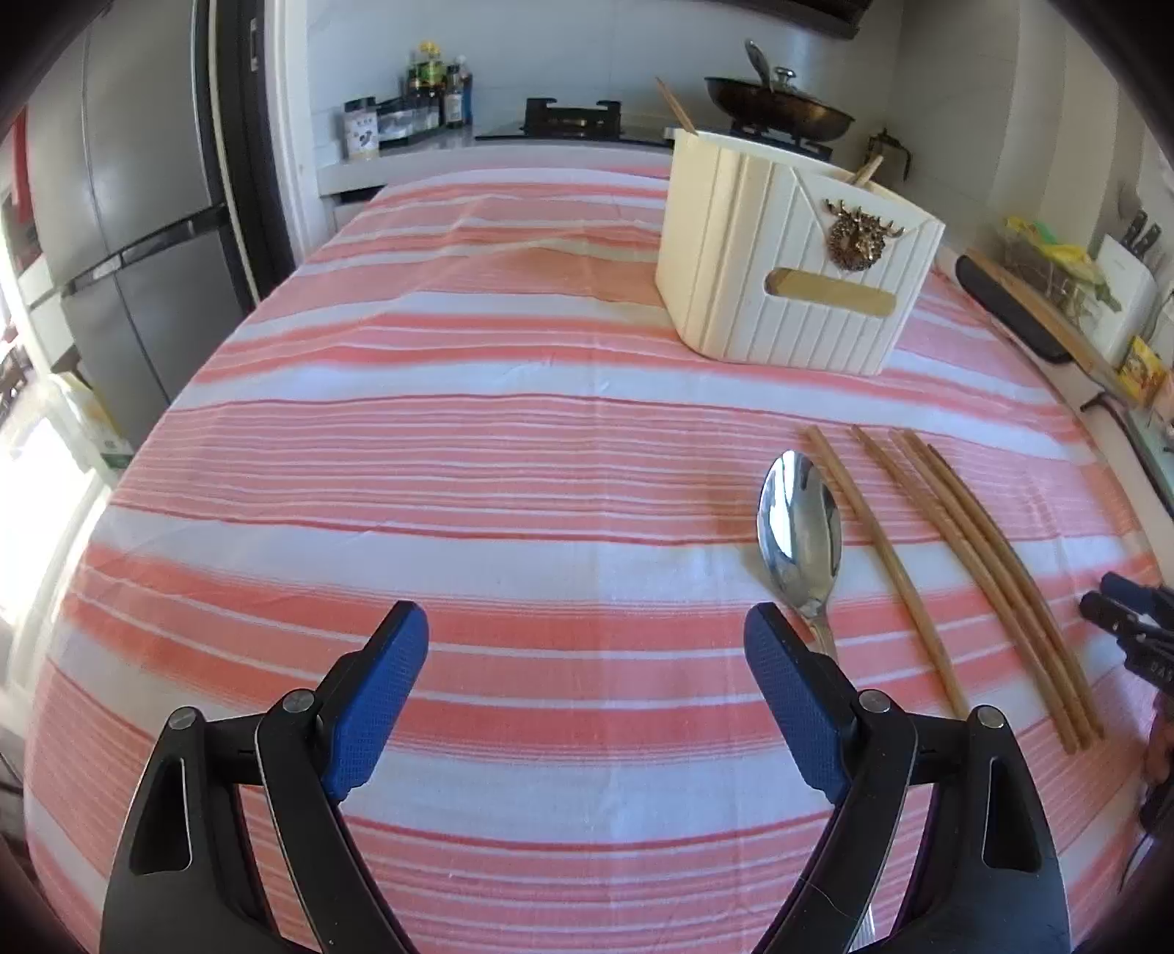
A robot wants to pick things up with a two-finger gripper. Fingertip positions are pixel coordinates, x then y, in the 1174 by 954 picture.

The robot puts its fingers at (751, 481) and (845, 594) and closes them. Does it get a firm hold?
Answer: No

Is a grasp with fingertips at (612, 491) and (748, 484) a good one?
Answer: No

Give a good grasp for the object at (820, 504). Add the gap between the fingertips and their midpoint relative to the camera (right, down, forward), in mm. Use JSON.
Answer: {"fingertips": [[731, 534], [852, 530]], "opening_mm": 59, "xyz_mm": [87, 19, 169]}

